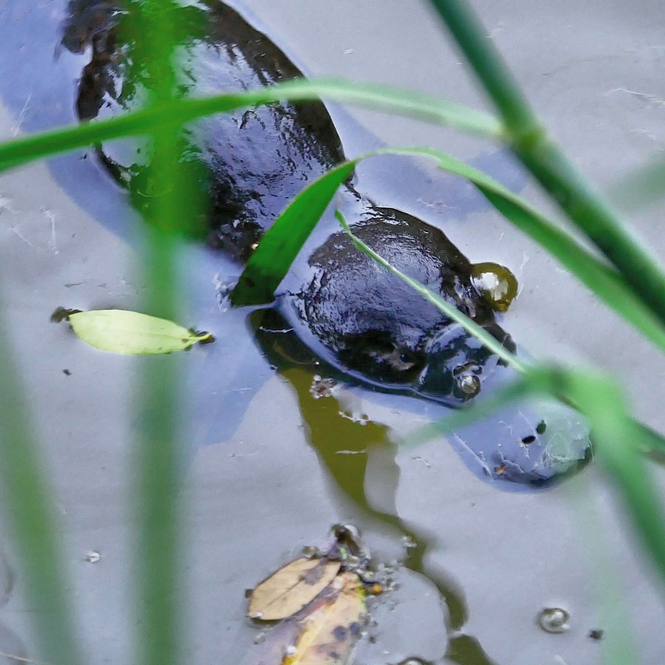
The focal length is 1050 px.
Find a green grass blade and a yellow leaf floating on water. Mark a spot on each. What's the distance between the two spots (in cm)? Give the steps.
Green grass blade: pixel (438, 302), depth ≈ 32.8 cm
Yellow leaf floating on water: pixel (132, 332), depth ≈ 40.3 cm
Gap across the image ≈ 11.0 cm
Depth gap = 40.3 - 32.8 = 7.5 cm
Straight-line distance = √(gap across the image² + depth gap²) = √(11.0² + 7.5²) = 13.3 cm
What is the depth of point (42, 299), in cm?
41.6
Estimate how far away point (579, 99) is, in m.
0.468
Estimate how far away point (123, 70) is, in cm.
43.6
